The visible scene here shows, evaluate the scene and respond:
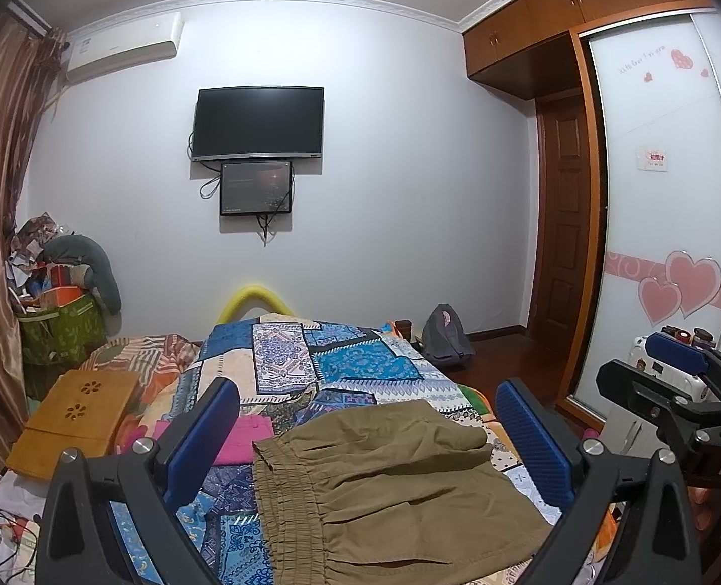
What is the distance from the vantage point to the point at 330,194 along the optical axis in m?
1.73

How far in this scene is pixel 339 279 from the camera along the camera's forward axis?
73.72 inches

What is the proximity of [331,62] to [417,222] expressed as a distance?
3.906 ft

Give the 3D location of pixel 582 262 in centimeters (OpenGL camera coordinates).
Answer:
(157.6, 21.2, -177.7)

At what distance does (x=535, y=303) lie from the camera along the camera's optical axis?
227.3 cm

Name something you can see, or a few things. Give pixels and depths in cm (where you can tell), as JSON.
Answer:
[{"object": "pink cloth", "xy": [246, 436]}, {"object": "wooden lap tray", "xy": [75, 421]}, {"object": "patchwork bed cover", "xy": [346, 366], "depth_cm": 80.9}]

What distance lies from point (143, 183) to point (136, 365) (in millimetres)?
1096

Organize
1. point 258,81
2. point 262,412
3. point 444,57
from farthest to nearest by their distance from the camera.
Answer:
point 444,57
point 258,81
point 262,412

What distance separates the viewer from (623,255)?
0.99m

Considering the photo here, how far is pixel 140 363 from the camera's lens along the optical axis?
0.91m

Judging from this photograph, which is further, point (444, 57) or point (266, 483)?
point (444, 57)

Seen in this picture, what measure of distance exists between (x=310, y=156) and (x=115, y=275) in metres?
1.37

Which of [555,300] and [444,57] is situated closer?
[444,57]

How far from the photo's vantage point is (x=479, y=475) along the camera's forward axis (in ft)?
1.40

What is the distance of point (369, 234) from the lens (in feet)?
6.10

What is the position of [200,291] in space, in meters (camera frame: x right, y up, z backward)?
(-0.929, 0.006, -1.621)

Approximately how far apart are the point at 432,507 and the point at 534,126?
2.72 metres

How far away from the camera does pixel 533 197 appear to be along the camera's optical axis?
2.17 m
